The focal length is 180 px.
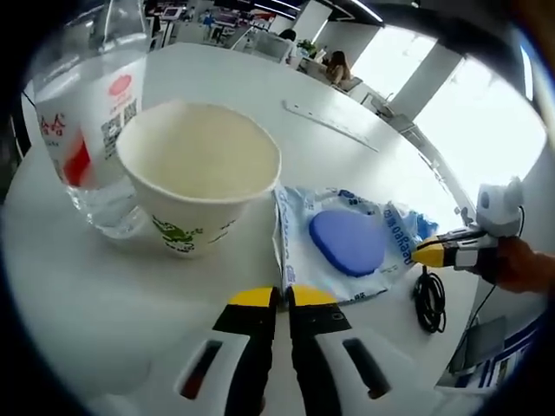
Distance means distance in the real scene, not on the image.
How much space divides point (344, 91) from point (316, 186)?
2.807m

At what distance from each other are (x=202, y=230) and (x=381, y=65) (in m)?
4.351

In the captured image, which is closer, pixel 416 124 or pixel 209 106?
pixel 209 106

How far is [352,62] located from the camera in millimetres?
3161

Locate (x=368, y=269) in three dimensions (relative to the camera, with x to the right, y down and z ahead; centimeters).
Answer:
(8.7, 6.4, 16.2)

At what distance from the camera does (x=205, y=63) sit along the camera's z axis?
0.350 meters

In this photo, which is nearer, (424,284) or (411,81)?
(424,284)

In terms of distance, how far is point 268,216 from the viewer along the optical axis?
0.164 meters

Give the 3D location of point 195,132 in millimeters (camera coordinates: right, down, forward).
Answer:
(-47, -40, 85)

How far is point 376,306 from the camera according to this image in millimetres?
154

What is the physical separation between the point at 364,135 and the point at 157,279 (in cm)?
55.8

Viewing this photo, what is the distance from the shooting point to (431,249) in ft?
0.548

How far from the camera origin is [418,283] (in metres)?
0.198

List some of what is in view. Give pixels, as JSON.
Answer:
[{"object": "clear pouch", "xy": [342, 247]}, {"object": "paper cup", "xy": [198, 195]}, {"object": "water bottle", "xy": [87, 121]}]

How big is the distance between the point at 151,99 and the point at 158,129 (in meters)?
0.222

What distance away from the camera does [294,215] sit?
0.172 metres

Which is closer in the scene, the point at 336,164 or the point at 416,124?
the point at 336,164

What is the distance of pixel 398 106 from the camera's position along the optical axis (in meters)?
2.241
